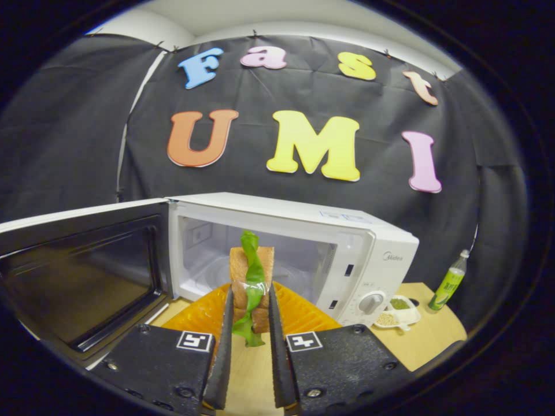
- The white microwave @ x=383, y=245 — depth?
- 22.5 cm
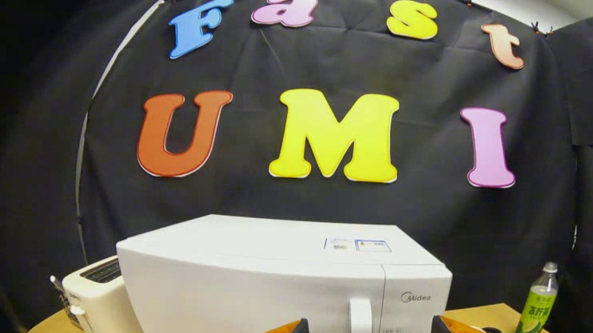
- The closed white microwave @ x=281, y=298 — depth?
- 23.0 cm
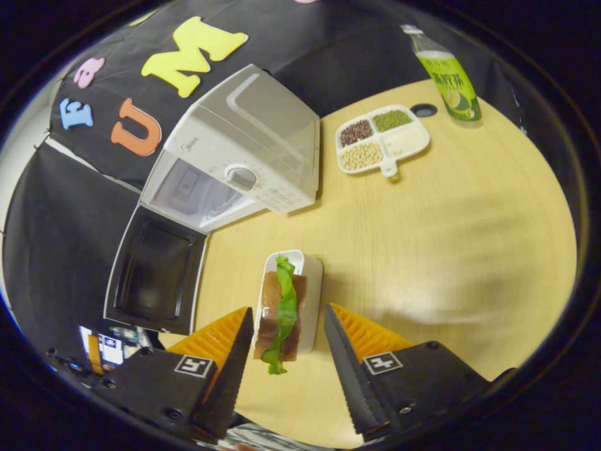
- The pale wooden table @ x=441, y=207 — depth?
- 19.7 cm
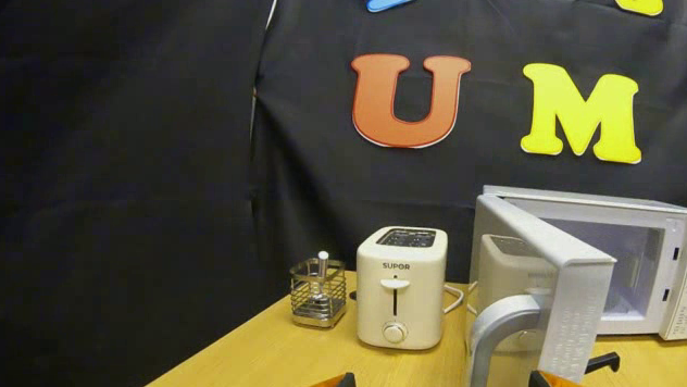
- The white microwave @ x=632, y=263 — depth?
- 42.4 cm
